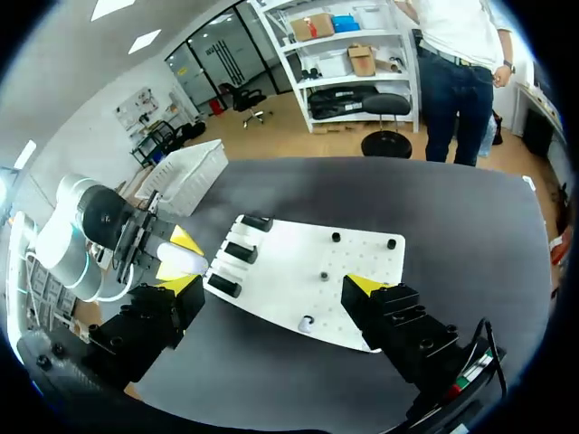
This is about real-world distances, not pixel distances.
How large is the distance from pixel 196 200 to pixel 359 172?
0.402 meters

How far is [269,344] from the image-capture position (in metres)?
0.208

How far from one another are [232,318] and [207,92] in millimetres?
5034

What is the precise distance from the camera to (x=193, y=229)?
1.391ft

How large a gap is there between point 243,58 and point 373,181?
4205mm

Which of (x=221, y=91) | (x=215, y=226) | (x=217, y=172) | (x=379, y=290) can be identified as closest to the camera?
(x=379, y=290)

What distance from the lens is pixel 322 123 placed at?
1960 millimetres

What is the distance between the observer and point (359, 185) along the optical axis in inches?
12.55

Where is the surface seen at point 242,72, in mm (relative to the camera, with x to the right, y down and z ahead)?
(-794, -2974, 3289)

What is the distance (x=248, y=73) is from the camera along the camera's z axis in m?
3.276

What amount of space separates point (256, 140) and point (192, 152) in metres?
1.868

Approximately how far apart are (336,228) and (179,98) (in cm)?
526.4

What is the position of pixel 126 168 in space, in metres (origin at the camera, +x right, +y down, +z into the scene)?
(-3.219, -0.889, 3.020)

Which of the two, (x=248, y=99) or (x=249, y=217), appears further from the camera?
(x=248, y=99)

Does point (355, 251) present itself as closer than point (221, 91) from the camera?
Yes

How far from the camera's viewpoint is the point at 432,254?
193 millimetres

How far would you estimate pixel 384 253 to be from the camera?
0.728 ft

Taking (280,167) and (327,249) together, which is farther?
(280,167)

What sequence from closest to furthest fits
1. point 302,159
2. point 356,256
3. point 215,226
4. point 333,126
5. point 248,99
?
point 356,256
point 215,226
point 302,159
point 333,126
point 248,99

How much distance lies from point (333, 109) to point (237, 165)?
1605 millimetres

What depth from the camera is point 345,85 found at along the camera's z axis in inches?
66.17

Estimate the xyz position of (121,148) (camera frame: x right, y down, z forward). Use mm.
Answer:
(-3297, -1303, 2850)

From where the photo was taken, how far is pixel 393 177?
0.981 feet
